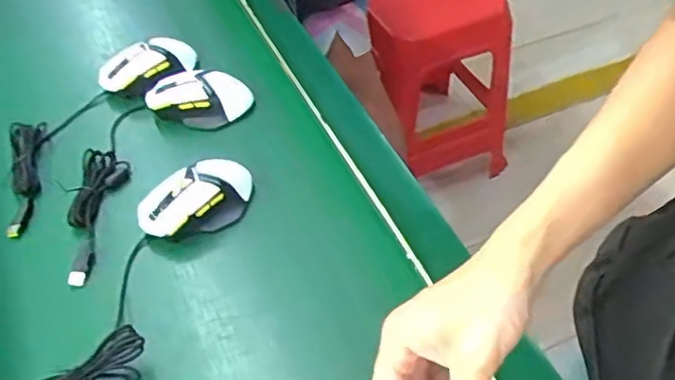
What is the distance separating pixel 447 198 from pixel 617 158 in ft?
3.786

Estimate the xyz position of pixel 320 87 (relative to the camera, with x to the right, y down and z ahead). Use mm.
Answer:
(-21, -126, 788)

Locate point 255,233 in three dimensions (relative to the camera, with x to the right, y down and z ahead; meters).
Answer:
(-0.083, 0.044, 0.650)

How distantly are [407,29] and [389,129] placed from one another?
0.208 metres

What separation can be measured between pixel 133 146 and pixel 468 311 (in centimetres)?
46.8

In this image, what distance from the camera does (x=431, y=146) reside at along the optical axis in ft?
4.781

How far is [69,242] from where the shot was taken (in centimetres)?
62.8

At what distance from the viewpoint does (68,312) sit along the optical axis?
1.904 ft

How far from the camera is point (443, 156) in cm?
148.6

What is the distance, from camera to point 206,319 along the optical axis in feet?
1.894

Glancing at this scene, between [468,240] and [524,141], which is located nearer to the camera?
[468,240]

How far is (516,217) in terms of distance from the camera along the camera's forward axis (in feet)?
1.244

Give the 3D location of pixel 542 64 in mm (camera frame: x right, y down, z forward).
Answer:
(598, -366, 1879)

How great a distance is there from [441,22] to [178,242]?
84.8 cm

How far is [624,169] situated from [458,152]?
45.01 inches

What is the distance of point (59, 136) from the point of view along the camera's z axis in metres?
0.729

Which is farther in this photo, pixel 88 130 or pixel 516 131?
pixel 516 131

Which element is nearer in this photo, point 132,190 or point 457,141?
point 132,190

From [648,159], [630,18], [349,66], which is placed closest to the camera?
[648,159]

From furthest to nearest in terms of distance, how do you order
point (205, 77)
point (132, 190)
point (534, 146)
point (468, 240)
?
point (534, 146)
point (468, 240)
point (205, 77)
point (132, 190)

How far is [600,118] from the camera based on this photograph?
15.13 inches

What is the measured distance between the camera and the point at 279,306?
594mm

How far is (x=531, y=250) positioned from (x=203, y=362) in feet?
1.033
